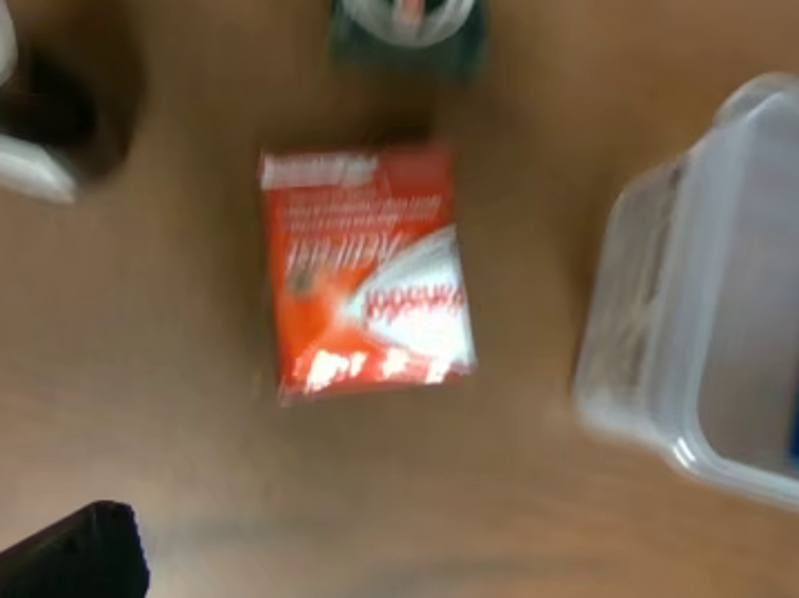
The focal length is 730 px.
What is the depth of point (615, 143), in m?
0.331
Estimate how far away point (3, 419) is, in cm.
25.0
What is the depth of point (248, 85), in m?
0.288
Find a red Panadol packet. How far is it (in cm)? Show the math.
Position in the image: (366, 276)
Edges: (356, 152), (378, 384)
Apparent span = sqrt((378 - 356)^2 + (384 - 152)^2) = 233 px
Physical span ≈ 8.3 cm
Depth = focal length * physical span / apparent span = 730 * 8.3 / 233 = 26.0 cm
